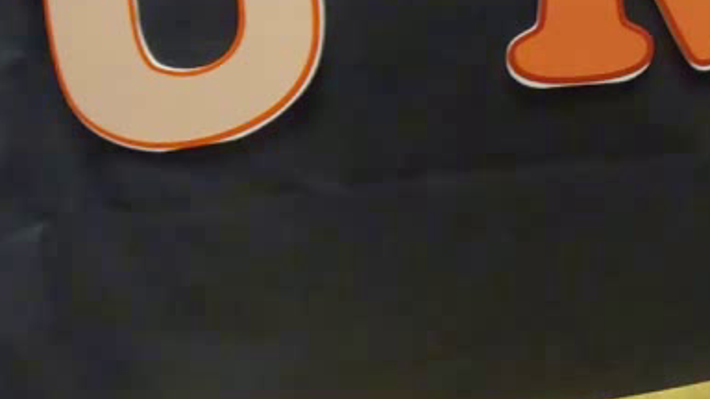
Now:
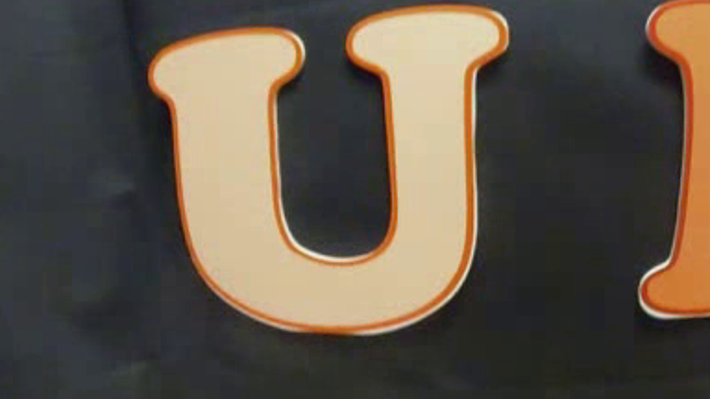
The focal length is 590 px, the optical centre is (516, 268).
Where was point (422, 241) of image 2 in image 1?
[271, 33]
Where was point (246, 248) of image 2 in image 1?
[113, 79]
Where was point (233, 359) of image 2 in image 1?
[121, 201]
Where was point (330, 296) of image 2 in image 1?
[192, 108]
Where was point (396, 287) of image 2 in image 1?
[253, 85]
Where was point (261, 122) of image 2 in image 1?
out of view
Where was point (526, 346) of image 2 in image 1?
[397, 138]
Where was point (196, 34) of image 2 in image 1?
out of view
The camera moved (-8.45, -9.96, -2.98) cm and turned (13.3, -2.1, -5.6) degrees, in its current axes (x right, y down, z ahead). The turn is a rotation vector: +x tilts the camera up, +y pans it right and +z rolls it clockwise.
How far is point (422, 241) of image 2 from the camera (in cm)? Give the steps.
In image 1: (271, 33)
Lens distortion: too large to triangulate
Estimated depth ≈ 50.5 cm
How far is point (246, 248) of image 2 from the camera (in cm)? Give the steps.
In image 1: (113, 79)
Lens distortion: too large to triangulate
Estimated depth ≈ 49.8 cm
